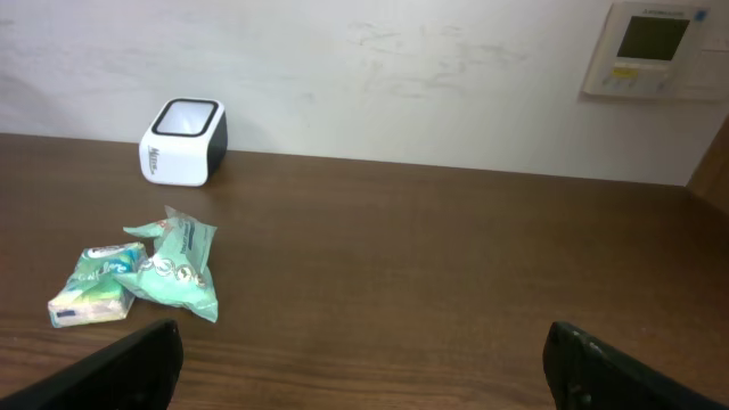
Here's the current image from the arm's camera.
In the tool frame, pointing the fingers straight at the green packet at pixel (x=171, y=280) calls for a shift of 15.5 cm left and 10.9 cm down.
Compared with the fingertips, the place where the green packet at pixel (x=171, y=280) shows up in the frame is higher.
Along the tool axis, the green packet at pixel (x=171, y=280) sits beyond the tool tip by 17.2 cm.
